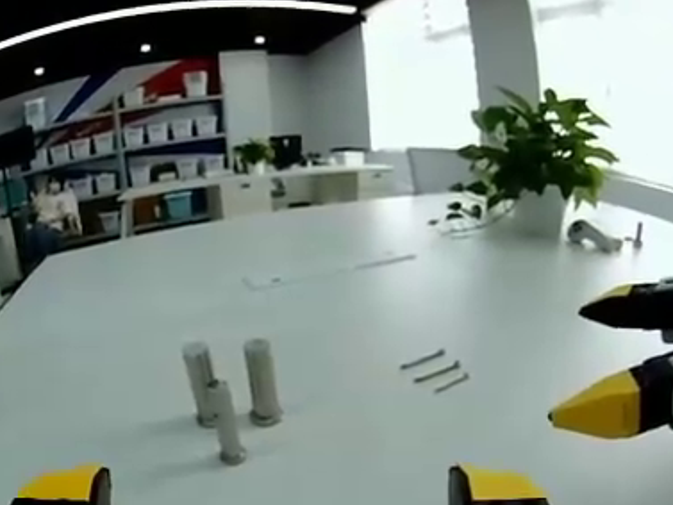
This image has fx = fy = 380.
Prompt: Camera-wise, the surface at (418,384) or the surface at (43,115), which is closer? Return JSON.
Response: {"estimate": "surface at (418,384)"}

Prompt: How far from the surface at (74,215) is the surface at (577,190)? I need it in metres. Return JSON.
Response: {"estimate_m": 4.61}

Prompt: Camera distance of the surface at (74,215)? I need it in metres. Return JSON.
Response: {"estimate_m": 3.63}

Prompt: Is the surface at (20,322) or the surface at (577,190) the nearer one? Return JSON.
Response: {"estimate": "surface at (20,322)"}

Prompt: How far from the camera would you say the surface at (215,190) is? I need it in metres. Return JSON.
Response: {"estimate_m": 3.30}

